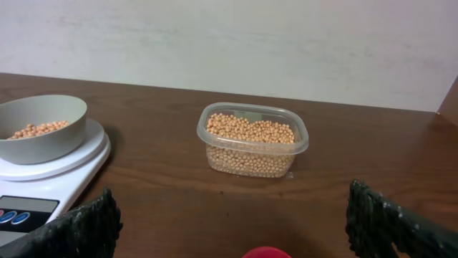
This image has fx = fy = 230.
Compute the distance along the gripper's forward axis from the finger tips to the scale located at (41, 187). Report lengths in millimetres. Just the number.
147
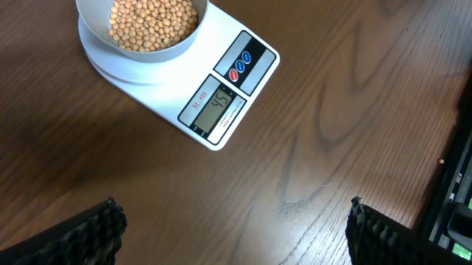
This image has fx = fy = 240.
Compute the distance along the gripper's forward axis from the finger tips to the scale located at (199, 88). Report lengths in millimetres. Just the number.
201
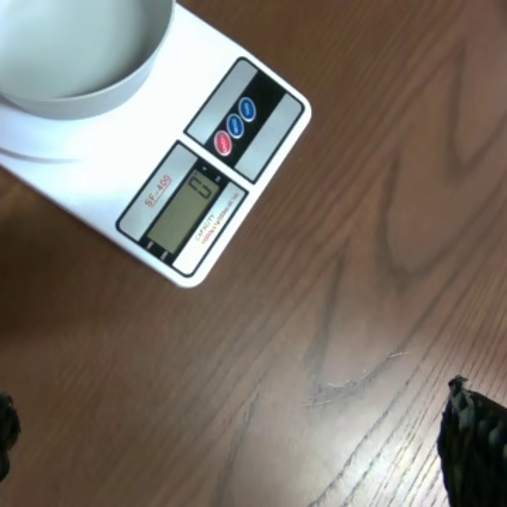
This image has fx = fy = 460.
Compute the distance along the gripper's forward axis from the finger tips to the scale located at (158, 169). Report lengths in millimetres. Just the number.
202
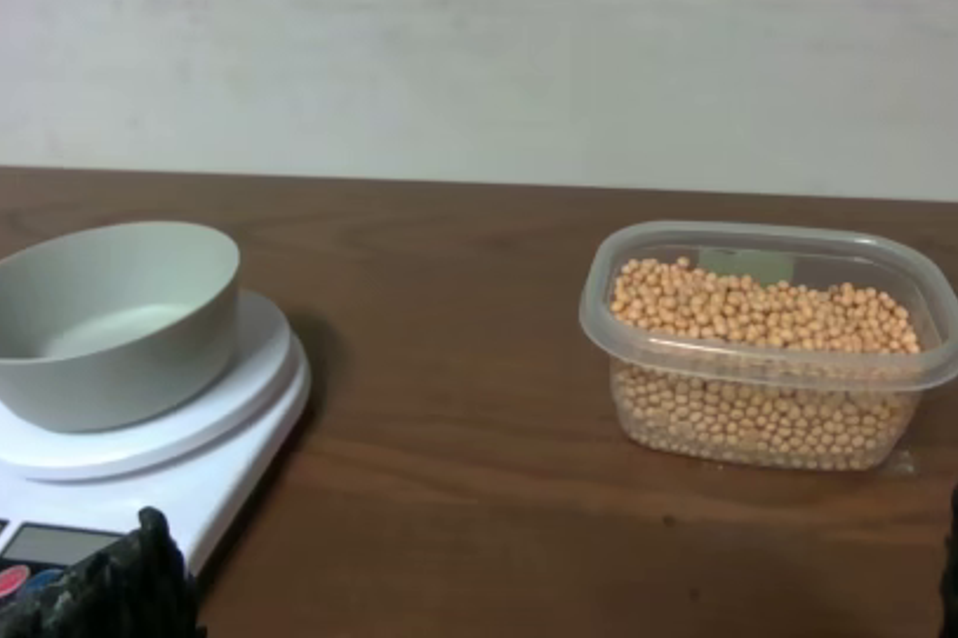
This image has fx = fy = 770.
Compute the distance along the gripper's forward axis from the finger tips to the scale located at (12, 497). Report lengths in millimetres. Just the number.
173
